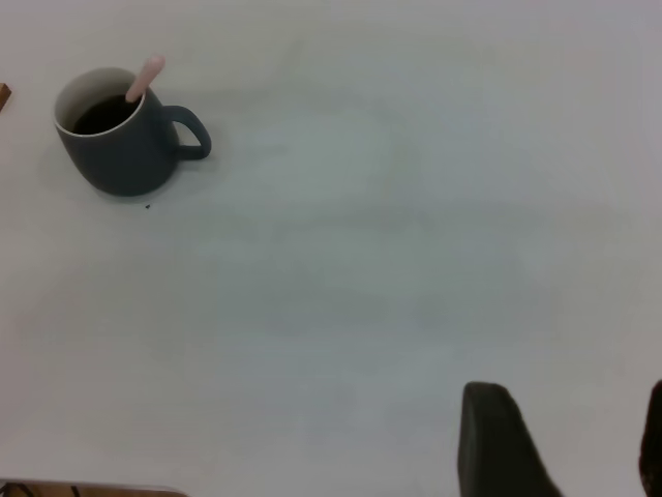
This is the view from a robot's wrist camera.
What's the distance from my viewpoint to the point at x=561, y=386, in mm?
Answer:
483 mm.
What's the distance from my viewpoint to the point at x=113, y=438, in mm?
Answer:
484 mm.
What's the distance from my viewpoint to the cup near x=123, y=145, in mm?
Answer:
546 mm.
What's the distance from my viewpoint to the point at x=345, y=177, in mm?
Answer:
595 mm.
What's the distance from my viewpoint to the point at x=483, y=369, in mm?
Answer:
493 mm.
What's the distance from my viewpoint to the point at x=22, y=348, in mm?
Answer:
527 mm.
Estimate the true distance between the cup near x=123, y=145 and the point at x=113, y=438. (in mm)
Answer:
243 mm.
